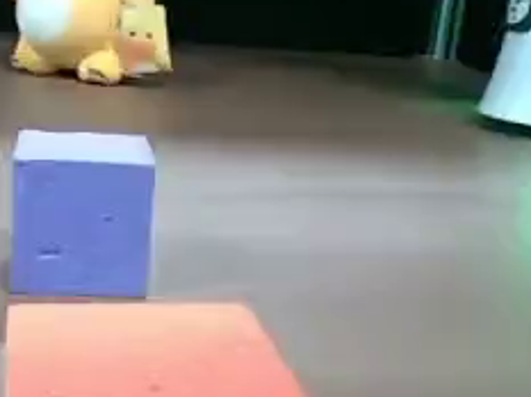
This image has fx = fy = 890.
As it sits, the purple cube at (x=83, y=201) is 61mm tall.
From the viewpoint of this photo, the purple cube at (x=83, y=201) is 375mm away.
